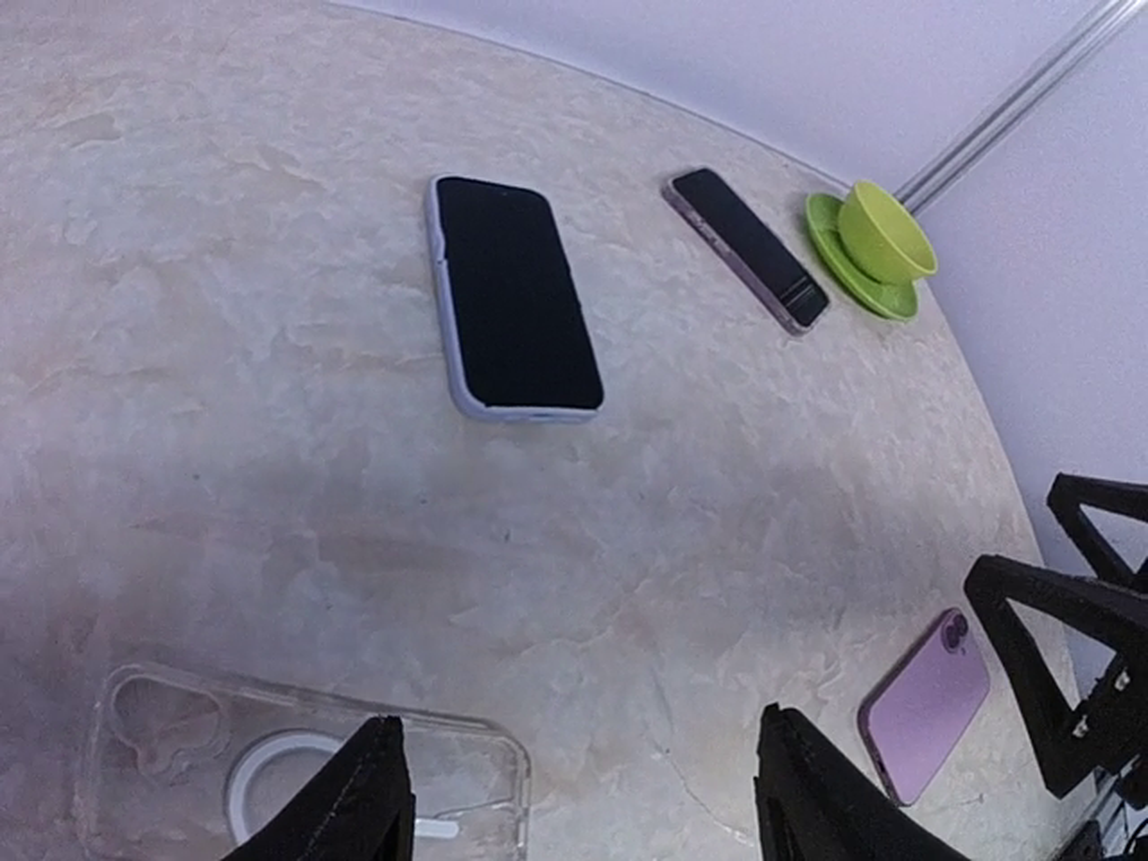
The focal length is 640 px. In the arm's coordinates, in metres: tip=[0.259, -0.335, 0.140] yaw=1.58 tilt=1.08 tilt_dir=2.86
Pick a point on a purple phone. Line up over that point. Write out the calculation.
Purple phone: pixel (919, 713)
Going straight down, the gripper lands at: (399, 757)
Offset right in the image ≈ 0.295 m
Offset up in the image ≈ 0.012 m
Image right, in the arm's axes = (cos(yaw), sin(yaw)) = (cos(1.58), sin(1.58)) = (-0.009, 1.000)
Image up, in the arm's axes = (-sin(yaw), cos(yaw)) = (-1.000, -0.009)
Move = offset right × image right + offset up × image up = 0.295 × (-0.009, 1.000) + 0.012 × (-1.000, -0.009) = (-0.015, 0.295) m
New position = tip + move = (0.259, -0.335) + (-0.015, 0.295) = (0.244, -0.040) m
Length of the move = √((-0.015)² + 0.295²) = 0.295 m
Lined up before the move (within 0.02 m)? 0.295 ≥ 0.02, so no
